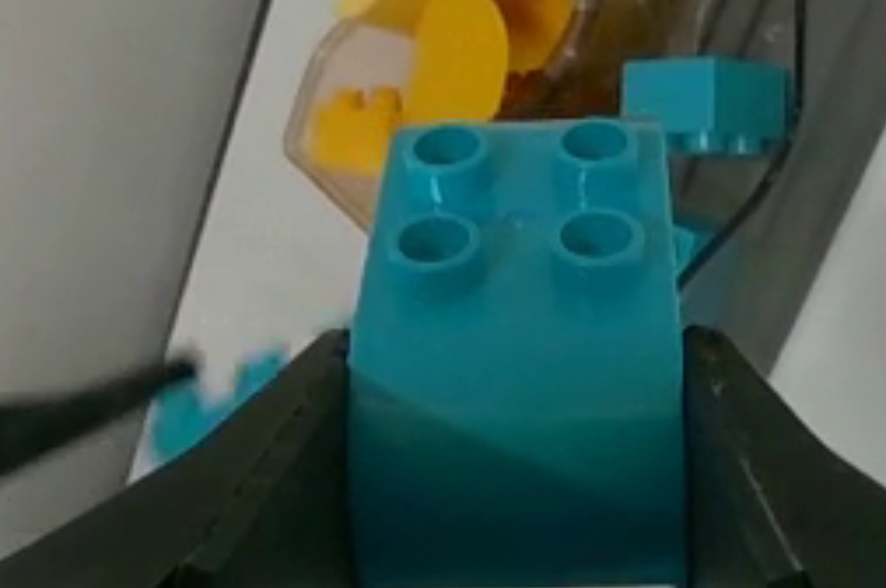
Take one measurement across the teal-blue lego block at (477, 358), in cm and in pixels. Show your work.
True size: about 3.1 cm
Edges: (352, 363), (681, 351)
Apparent size = sqrt((681 - 352)^2 + (363 - 351)^2) = 329 px
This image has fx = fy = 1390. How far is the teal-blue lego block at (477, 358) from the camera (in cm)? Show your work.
Distance from the camera = focal length * true size / apparent size = 1390 * 3.1 / 329 = 13.1 cm
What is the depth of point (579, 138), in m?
0.154
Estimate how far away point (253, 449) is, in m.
0.106
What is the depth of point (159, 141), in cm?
67.2
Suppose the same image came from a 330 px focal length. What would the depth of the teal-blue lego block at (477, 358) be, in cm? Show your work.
Distance from the camera = focal length * true size / apparent size = 330 * 3.1 / 329 = 3.1 cm
